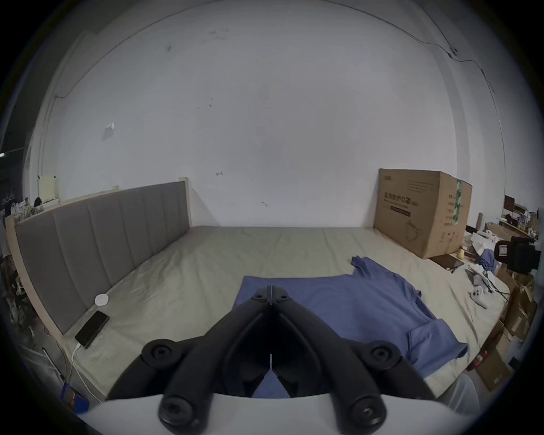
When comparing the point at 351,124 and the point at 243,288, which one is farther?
the point at 351,124

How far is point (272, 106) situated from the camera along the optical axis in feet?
3.226

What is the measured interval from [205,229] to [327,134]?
3.715 ft

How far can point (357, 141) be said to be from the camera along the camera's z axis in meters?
1.044

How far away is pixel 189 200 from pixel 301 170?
87.9 centimetres

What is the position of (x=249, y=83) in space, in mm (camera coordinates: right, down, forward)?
(-169, -1011, 927)

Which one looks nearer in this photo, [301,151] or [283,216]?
[301,151]

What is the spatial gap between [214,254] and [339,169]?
1021mm

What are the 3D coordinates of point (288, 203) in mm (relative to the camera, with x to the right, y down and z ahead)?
(118, -108, 1170)

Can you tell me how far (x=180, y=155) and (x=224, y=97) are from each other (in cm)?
55.3

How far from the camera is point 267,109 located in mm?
990

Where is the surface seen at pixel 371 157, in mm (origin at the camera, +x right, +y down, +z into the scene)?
(788, -488, 1071)

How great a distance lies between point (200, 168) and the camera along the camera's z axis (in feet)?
3.589

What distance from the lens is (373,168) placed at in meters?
1.095

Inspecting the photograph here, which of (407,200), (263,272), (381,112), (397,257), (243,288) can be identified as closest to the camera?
(243,288)

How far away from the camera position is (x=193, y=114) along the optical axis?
0.980 m

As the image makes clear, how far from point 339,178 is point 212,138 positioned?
989mm

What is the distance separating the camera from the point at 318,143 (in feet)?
3.464

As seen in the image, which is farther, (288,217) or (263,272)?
(288,217)

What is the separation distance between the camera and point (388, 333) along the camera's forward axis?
0.920 feet

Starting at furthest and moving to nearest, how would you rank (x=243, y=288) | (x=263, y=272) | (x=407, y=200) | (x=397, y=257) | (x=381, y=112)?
(x=381, y=112), (x=407, y=200), (x=397, y=257), (x=263, y=272), (x=243, y=288)

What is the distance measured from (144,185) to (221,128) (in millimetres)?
846

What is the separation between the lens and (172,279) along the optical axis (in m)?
0.515
